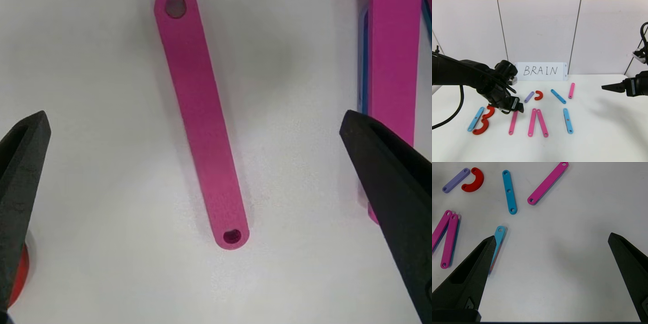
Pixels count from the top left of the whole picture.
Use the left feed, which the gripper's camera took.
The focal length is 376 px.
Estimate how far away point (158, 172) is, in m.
0.182
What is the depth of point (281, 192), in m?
0.189
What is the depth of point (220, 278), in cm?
20.6
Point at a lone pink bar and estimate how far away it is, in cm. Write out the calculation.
Pixel: (201, 116)
Edges: (183, 122), (222, 112)
Apparent span = √((222 - 183)² + (122 - 112)²) = 40 px
True span ≈ 1.8 cm
Depth = focal length × true span / apparent span = 376 × 1.8 / 40 = 16.9 cm
